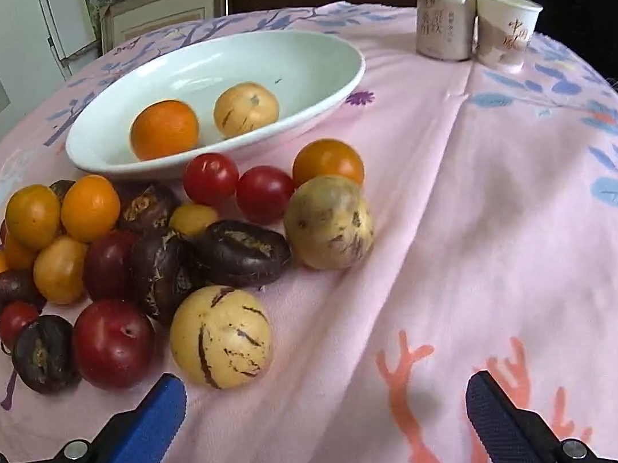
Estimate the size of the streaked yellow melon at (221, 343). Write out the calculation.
Real size ≈ 3.8 cm
Edges: (221, 286), (221, 389)
Size in pixels = 389 − 286 = 103 px
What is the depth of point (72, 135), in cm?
21.7
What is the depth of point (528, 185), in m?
0.180
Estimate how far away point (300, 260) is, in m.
0.154
